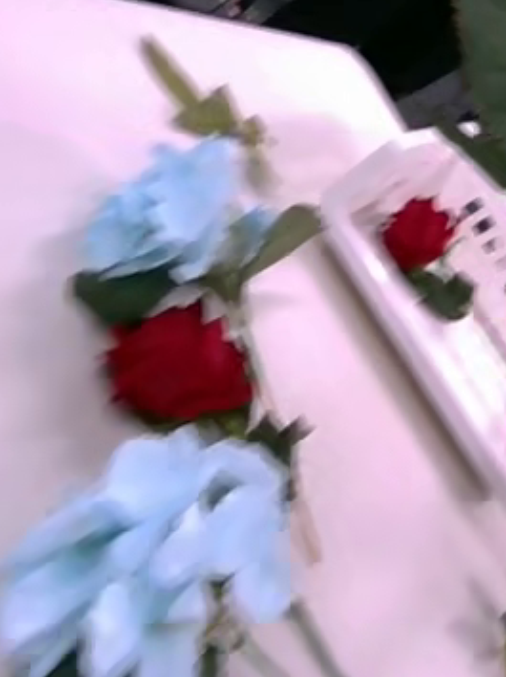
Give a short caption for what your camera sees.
Red and blue flowers on a white table
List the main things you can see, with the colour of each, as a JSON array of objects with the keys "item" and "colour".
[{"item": "flower", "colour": "light blue"}, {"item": "flower", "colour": "light blue"}, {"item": "flower", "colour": "red"}, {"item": "flower", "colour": "red"}, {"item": "container", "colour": "white"}, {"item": "table", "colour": "white"}]
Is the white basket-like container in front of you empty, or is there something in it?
It is not empty; there is a red flower in it.
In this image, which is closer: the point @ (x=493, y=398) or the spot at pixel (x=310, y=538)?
spot at pixel (x=310, y=538)
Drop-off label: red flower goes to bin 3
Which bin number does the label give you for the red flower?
Bin 3
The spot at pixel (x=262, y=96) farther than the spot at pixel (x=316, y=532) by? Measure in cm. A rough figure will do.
27
